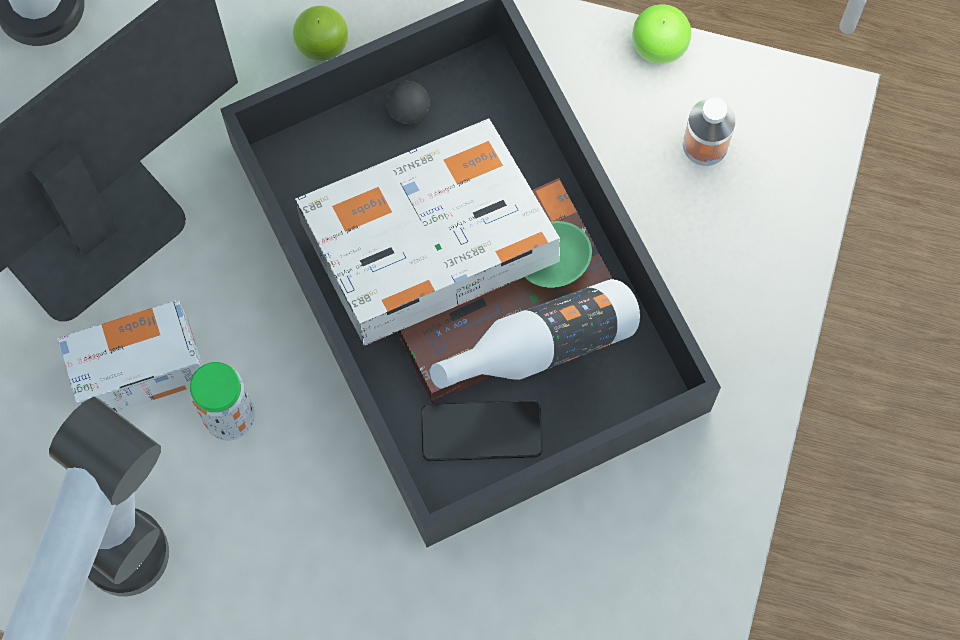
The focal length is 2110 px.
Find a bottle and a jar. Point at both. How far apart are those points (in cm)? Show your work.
Bottle: at (547, 335), depth: about 250.3 cm
Jar: at (221, 401), depth: about 252.8 cm
Gap across the image: about 39.8 cm
Depth gap = 252.8 - 250.3 = 2.5 cm
Distance = sqrt(gap across the image^2 + depth gap^2) = sqrt(39.8^2 + 2.5^2) = 39.9 cm
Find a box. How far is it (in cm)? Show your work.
Pixel: (132, 357)
Opposite edges: (70, 380), (194, 340)
Apparent size = sqrt((194 - 70)^2 + (380 - 340)^2) = 130 px
Real size: about 16.0 cm
Distance = focal length * real size / apparent size = 2110 * 16.0 / 130 = 259.7 cm
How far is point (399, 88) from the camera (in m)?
2.747
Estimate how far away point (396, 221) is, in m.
2.631
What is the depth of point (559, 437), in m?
2.667
